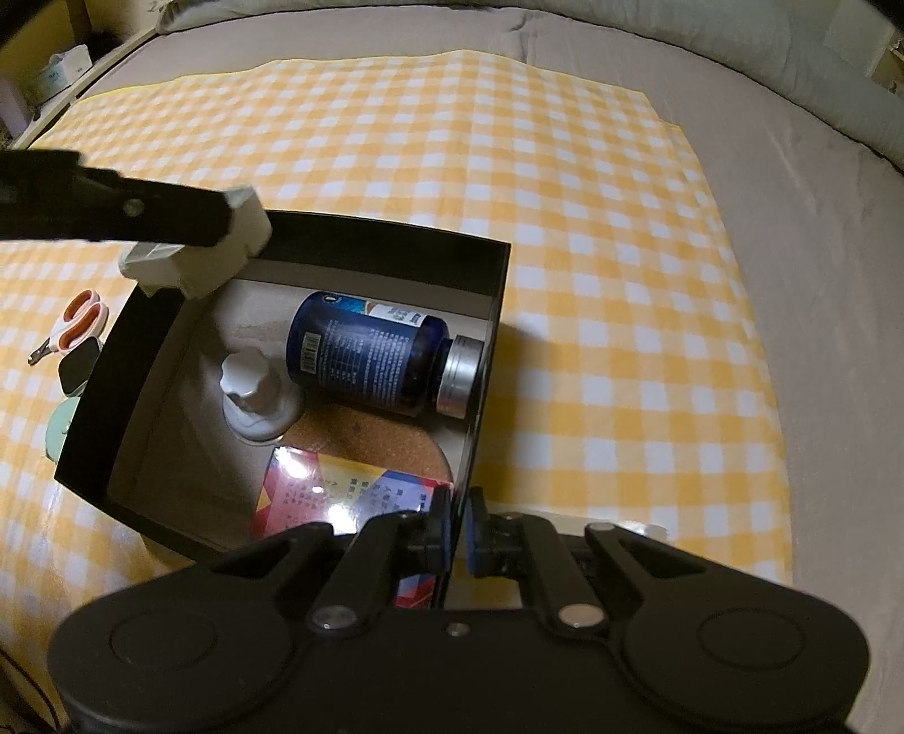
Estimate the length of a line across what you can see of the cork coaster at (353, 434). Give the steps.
Real span ≈ 8.2 cm
Opposite edges: (296, 421), (444, 454)
Span in the image = √((444 - 296)² + (454 - 421)²) = 152 px
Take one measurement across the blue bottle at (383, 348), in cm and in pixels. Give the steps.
Real span ≈ 5.0 cm
Opposite edges: (369, 404), (394, 306)
Span in the image = √((394 - 369)² + (404 - 306)²) = 101 px
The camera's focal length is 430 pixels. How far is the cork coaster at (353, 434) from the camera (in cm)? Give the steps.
Distance = focal length · real span / span in the image = 430 · 8.2 / 152 = 23.2 cm
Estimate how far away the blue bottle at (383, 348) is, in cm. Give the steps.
Distance = focal length · real span / span in the image = 430 · 5.0 / 101 = 21.3 cm
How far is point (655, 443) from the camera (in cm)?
25.2
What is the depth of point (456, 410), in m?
0.21
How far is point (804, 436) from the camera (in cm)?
27.0
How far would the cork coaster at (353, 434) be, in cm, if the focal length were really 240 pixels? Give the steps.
Distance = focal length · real span / span in the image = 240 · 8.2 / 152 = 12.9 cm
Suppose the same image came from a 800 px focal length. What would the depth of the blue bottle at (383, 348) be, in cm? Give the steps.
Distance = focal length · real span / span in the image = 800 · 5.0 / 101 = 39.6 cm
